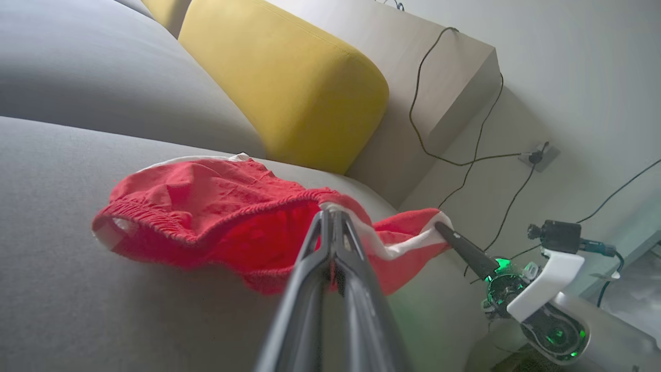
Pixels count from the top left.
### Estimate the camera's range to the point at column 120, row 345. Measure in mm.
150

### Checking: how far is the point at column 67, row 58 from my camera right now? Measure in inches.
17.3

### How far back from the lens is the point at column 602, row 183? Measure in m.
0.707

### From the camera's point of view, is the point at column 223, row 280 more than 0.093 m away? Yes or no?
yes

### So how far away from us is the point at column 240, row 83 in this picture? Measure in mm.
829

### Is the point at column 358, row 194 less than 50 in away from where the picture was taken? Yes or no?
yes

